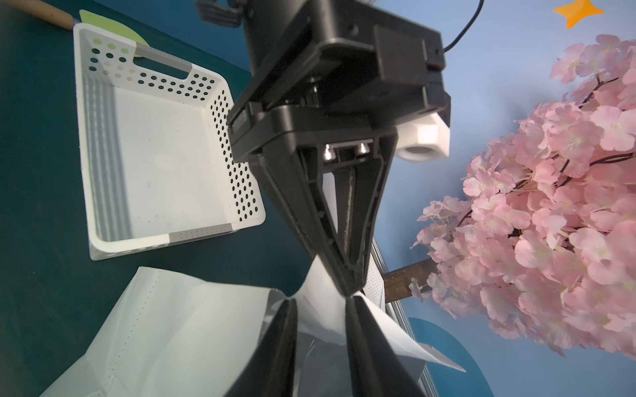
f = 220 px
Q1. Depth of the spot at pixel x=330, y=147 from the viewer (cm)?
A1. 9.4

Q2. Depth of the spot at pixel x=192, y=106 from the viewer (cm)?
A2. 47.8

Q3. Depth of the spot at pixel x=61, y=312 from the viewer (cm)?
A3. 23.6

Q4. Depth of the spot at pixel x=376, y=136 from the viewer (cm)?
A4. 10.8

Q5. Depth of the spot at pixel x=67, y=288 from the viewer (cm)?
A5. 24.6

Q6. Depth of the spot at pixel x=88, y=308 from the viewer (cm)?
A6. 25.0

